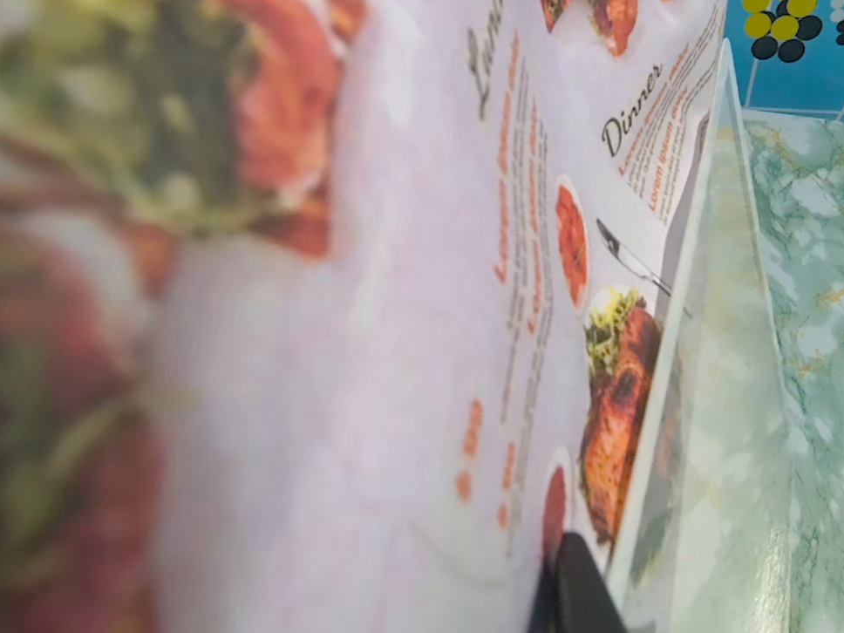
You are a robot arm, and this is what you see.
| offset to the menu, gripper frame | Left by 3 centimetres, up by 8 centimetres, back by 2 centimetres |
